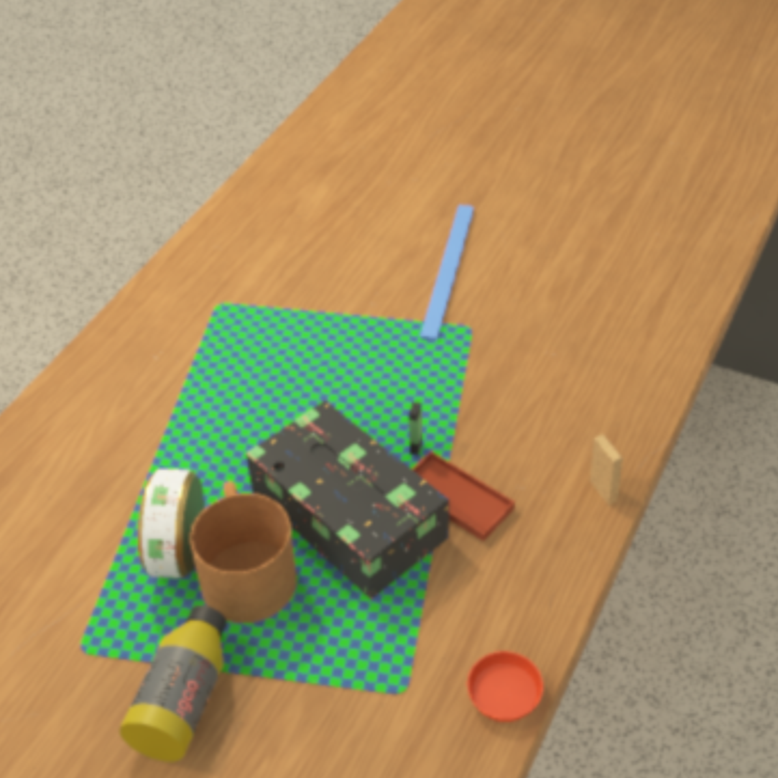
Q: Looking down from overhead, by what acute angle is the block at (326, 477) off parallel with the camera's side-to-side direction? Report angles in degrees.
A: 47
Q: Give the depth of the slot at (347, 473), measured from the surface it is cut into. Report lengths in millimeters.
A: 3
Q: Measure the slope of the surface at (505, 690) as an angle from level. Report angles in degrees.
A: 0
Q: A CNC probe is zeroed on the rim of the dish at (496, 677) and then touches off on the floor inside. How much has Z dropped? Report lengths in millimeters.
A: 10
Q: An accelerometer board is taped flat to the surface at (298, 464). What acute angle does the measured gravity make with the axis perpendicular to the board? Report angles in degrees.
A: 1
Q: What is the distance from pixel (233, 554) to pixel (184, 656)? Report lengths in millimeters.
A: 134
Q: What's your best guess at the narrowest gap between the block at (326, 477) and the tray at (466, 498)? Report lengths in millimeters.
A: 6
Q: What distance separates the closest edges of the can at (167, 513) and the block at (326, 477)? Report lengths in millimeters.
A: 45
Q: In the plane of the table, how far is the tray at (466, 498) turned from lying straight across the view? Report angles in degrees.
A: 40
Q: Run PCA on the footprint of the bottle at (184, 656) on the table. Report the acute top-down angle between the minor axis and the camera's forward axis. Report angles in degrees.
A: 74
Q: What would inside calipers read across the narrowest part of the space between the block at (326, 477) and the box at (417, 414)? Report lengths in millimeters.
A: 39
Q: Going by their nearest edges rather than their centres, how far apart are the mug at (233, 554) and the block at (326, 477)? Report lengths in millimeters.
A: 21
